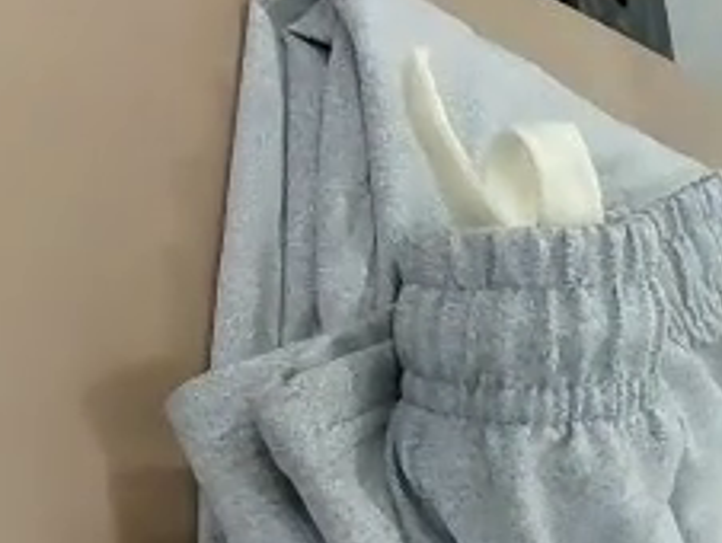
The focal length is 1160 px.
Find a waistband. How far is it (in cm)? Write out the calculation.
Position in the image: (547, 324)
Endpoints: (564, 229), (601, 417)
Apparent span = sqrt((601 - 564)^2 + (417 - 229)^2) = 192 px
Actual span ≈ 4.3 cm
Depth = focal length * actual span / apparent span = 1160 * 4.3 / 192 = 26.0 cm
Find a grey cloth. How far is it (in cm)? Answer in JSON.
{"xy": [519, 467], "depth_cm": 24.1}
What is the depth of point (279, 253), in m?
0.262
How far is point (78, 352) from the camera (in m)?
0.210
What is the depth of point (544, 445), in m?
0.246
